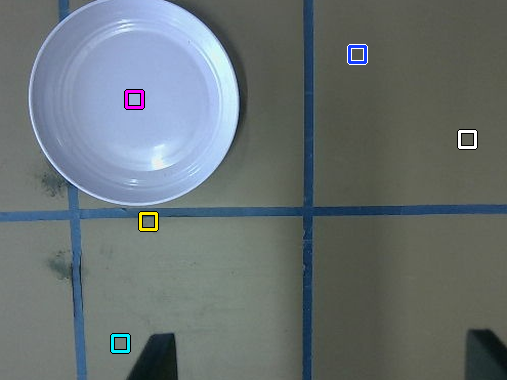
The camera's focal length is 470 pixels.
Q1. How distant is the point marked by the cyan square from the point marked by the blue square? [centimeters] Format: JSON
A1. {"result_cm": 39.0}

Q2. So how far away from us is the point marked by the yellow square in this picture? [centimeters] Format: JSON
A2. {"result_cm": 49.9}

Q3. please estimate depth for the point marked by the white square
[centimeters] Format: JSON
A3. {"result_cm": 47.5}

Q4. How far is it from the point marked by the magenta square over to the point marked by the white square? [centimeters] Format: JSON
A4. {"result_cm": 34.2}

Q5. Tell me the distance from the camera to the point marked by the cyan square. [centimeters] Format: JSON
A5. {"result_cm": 51.9}

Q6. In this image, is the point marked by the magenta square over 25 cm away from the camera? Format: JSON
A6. {"result": true}

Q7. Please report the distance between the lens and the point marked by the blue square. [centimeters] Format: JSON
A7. {"result_cm": 46.7}

